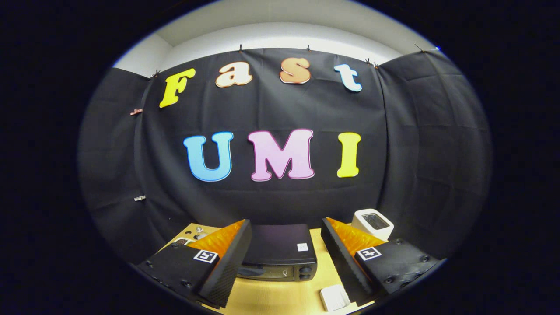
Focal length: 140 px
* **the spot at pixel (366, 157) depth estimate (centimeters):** 85.3
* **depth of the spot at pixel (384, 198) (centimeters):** 86.5
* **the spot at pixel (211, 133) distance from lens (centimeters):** 76.3
